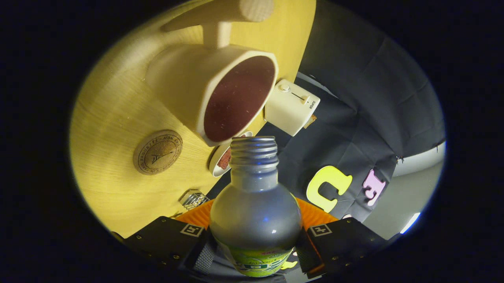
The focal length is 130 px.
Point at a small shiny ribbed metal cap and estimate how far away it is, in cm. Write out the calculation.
Location: (254, 152)
Endpoints: (231, 153), (276, 153)
Apparent size = 276 − 231 = 45 px
Physical size ≈ 2.9 cm
Depth = focal length × physical size ÷ apparent size = 130 × 2.9 ÷ 45 = 8.4 cm
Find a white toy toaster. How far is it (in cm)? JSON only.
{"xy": [291, 106], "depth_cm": 37.4}
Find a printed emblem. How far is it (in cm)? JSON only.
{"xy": [158, 152], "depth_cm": 16.3}
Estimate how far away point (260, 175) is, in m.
0.078
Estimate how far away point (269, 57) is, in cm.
6.0
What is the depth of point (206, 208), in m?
0.100
